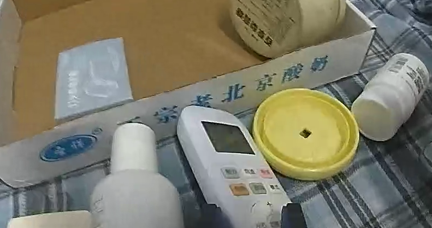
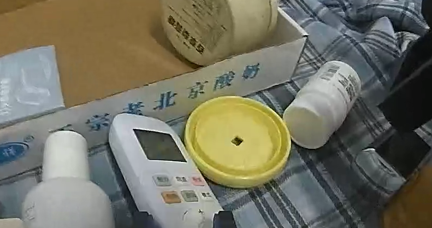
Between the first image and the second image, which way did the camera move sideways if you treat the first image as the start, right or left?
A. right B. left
A.
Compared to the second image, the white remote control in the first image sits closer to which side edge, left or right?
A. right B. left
A.
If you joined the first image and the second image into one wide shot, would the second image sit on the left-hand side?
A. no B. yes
A.
